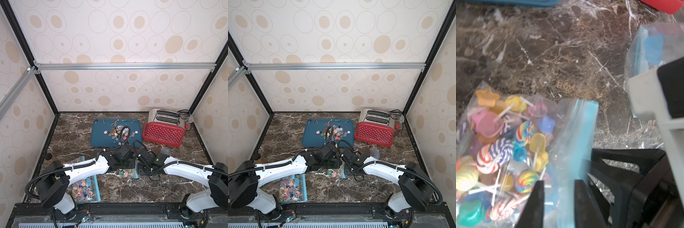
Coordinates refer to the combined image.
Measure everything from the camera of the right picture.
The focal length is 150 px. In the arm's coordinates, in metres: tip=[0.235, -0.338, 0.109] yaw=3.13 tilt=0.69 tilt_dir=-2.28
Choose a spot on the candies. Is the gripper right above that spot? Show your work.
Candies: at (496, 154)
Going straight down, the gripper lands at: (526, 157)
Gap right in the picture ≈ -0.031 m
Gap up in the picture ≈ 0.009 m
Picture right, in the arm's axes = (cos(yaw), sin(yaw)) = (cos(3.13), sin(3.13)) = (-1.000, 0.012)
Picture up, in the arm's axes = (-sin(yaw), cos(yaw)) = (-0.012, -1.000)
Move = gap right × picture right + gap up × picture up = -0.031 × (-1.000, 0.012) + 0.009 × (-0.012, -1.000) = (0.031, -0.009) m
Goal = tip + move = (0.235, -0.338) + (0.031, -0.009) = (0.266, -0.347) m
Length of the move = √(0.031² + (-0.009)²) = 0.032 m
Lined up (within 0.02 m)? 0.032 ≥ 0.02, so no
